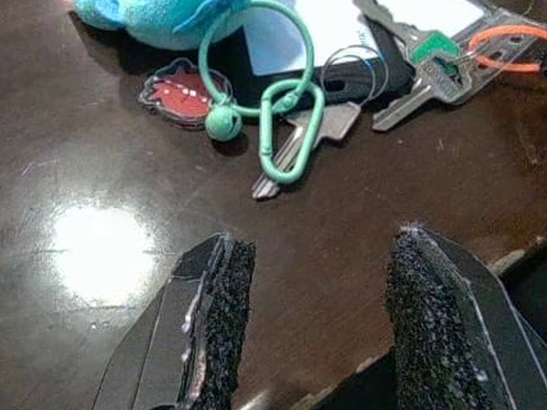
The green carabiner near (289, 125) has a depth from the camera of 18.5 centimeters.
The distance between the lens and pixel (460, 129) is 19.1 centimeters.
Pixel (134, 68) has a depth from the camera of 19.9 centimeters.
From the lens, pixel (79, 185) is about 17.0 centimeters away.
